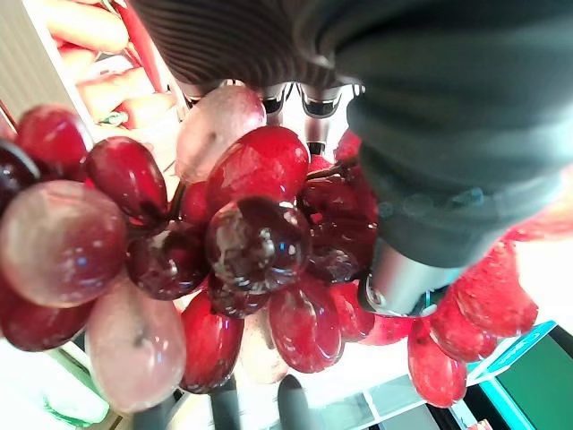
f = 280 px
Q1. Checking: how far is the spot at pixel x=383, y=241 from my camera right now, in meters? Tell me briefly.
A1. In camera coordinates, the spot at pixel x=383, y=241 has a depth of 0.078 meters.

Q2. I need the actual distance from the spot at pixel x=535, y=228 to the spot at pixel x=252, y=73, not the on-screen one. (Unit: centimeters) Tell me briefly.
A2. From the spot at pixel x=535, y=228 to the spot at pixel x=252, y=73 it is 10.7 centimeters.

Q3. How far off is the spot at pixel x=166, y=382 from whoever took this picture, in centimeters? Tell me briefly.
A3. From the lens, the spot at pixel x=166, y=382 is about 8.8 centimeters away.

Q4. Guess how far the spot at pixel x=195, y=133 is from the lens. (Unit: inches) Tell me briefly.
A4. Seen from the camera, the spot at pixel x=195, y=133 lies at a depth of 3.8 inches.

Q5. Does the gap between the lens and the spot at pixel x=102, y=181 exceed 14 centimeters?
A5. Nope

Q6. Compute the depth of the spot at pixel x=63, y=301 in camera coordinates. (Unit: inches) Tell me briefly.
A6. From where the picture was taken, the spot at pixel x=63, y=301 is about 2.8 inches away.

